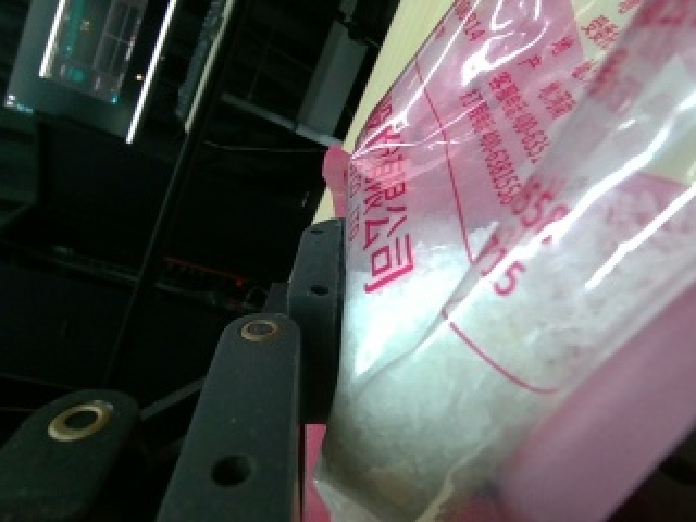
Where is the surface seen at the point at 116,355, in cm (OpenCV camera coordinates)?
(-66.5, 27.3, 137.4)

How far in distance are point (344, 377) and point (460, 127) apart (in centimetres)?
5.2

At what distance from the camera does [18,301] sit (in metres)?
1.52

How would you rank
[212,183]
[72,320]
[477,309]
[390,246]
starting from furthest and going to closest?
[212,183] → [72,320] → [390,246] → [477,309]

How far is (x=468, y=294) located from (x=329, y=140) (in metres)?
1.69

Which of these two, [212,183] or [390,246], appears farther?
[212,183]

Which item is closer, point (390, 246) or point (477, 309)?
point (477, 309)

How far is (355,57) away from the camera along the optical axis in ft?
5.15

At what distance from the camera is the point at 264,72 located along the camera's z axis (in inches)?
69.62

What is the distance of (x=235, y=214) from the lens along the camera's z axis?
192.1 centimetres

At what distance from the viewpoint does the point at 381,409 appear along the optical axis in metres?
0.07

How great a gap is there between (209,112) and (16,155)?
1.30 meters

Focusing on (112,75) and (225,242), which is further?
(225,242)

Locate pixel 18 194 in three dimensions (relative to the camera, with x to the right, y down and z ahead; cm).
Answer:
(-140.9, -28.4, 205.2)

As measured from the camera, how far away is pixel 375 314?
0.08m

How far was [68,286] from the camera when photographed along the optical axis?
1.56 m

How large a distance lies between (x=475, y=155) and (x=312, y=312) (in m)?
0.04

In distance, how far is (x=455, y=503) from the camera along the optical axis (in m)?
0.07

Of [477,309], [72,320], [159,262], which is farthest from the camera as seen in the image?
[72,320]

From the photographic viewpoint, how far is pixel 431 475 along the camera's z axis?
0.07 meters

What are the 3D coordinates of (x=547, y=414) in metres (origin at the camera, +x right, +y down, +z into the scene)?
(0.024, 0.019, 0.056)

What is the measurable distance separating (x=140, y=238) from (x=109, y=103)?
527 mm

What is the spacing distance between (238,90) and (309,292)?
71.42 inches
